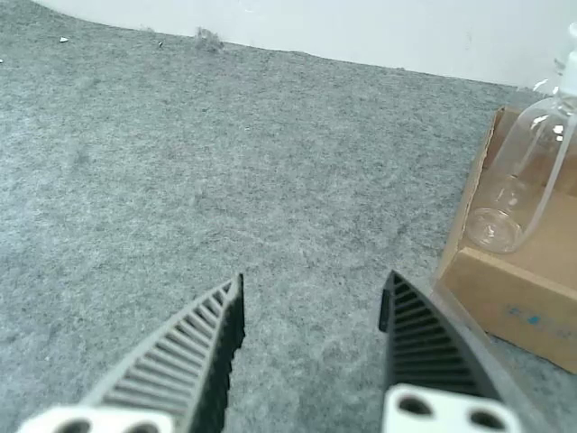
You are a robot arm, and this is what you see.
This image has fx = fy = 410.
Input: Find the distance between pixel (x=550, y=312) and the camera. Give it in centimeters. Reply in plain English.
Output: It's about 20.0 centimeters away.
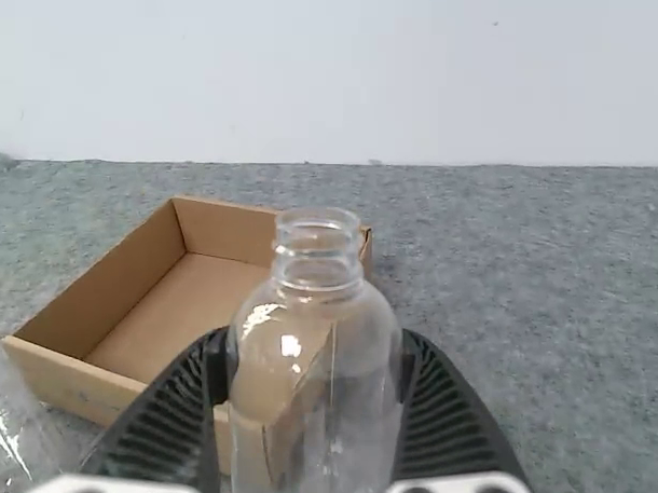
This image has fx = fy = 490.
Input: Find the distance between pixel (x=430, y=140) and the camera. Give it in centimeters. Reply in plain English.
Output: It's about 53.2 centimeters away.
